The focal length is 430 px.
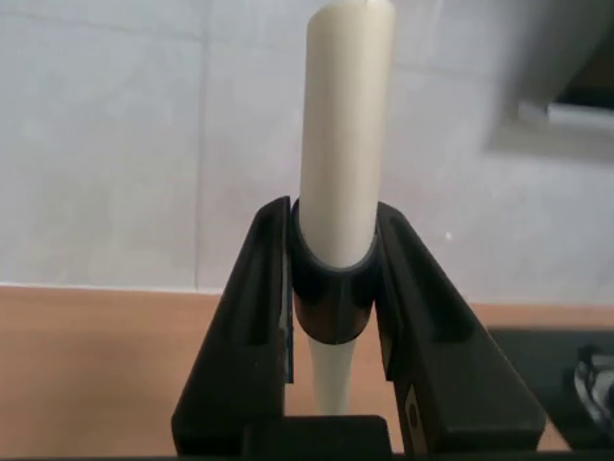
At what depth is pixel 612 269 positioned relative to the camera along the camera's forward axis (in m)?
0.892

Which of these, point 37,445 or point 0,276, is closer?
point 37,445

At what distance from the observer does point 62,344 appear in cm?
55.3

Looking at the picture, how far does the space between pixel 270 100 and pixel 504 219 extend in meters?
0.483

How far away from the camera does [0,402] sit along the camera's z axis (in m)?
0.467

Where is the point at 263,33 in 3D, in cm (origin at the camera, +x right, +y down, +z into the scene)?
(-5.9, -26.1, 56.7)

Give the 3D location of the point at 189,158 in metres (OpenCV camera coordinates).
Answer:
(-0.177, -0.108, 0.639)

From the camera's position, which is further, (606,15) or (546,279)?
(546,279)

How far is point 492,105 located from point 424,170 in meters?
0.140

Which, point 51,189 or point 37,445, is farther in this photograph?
point 51,189

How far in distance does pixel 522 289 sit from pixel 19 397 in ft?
2.913

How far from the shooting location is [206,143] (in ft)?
2.075

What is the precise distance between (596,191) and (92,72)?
33.67 inches

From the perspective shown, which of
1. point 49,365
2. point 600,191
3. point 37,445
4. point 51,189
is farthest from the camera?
point 600,191

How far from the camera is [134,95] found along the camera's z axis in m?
0.581

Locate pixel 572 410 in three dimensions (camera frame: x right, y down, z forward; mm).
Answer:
(370, 251, 592)

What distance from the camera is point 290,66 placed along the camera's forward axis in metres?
0.593

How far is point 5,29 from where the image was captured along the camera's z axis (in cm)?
51.9

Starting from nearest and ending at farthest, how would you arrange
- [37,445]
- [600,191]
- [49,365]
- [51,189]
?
[37,445], [49,365], [51,189], [600,191]

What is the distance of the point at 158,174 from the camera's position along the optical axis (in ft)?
2.120

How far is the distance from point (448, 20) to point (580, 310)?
64.2cm

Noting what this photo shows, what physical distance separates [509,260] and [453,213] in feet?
0.618

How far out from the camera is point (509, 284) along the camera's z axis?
2.869 feet
